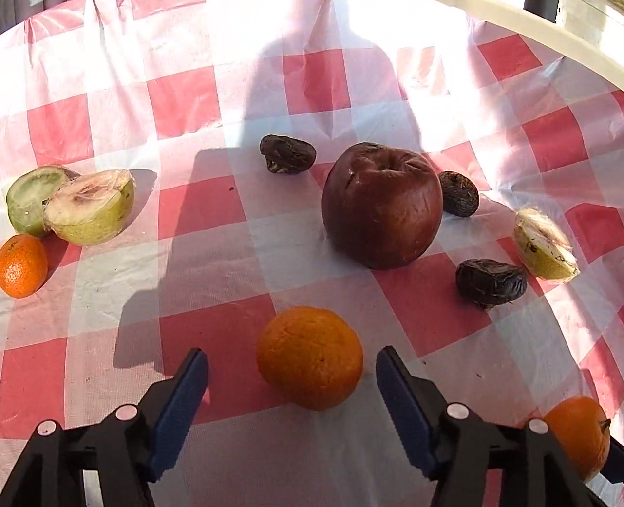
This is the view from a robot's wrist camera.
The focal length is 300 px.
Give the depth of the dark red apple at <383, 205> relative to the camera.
around 13.2 centimeters

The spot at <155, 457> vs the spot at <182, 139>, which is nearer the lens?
the spot at <155, 457>

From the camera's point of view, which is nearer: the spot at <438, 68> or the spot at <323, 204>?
the spot at <323, 204>

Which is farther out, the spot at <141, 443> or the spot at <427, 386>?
the spot at <427, 386>

